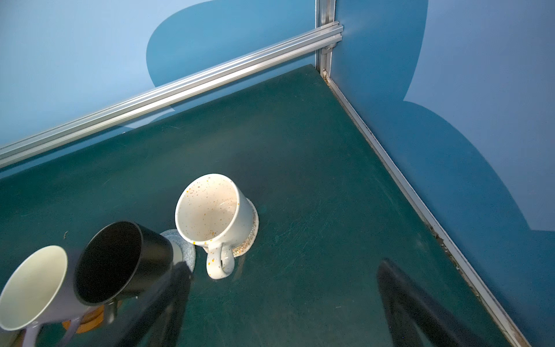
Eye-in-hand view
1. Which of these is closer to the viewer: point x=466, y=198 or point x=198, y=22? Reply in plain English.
The closer one is point x=466, y=198.
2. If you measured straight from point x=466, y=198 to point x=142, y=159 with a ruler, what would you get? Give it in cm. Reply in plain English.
Looks like 60.2 centimetres.
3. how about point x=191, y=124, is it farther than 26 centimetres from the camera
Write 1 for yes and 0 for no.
1
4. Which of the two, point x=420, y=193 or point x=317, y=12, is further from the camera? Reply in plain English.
Looks like point x=317, y=12.
